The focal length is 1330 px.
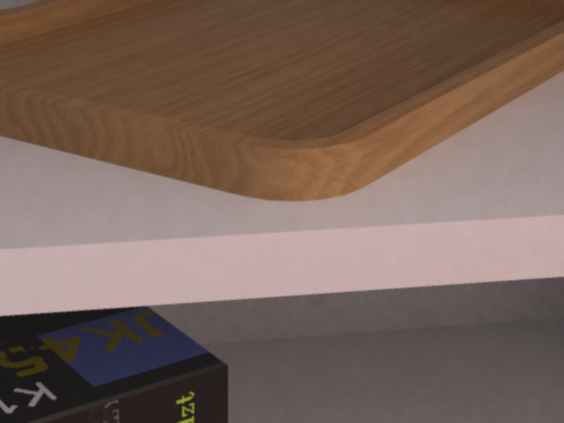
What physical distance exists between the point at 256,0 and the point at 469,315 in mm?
180

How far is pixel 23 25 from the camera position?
349 mm

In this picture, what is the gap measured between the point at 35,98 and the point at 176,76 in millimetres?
52

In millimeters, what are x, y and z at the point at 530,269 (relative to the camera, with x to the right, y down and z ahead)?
(46, 11, 249)

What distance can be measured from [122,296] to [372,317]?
0.285 m

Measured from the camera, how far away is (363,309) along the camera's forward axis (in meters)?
0.509

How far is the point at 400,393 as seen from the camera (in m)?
0.469

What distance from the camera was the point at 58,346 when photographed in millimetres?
300

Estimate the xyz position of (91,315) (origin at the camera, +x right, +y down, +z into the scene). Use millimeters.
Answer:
(-45, 25, 315)

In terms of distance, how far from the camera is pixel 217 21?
0.371m

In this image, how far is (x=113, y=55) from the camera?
0.335 m

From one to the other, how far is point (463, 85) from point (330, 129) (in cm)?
3.2

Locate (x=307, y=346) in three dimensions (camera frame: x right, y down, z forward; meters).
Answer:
(0.009, 0.051, 0.501)

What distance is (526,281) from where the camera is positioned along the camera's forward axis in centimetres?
51.9

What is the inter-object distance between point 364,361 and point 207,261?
263mm

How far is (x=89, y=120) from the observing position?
0.268m

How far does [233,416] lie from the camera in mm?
452
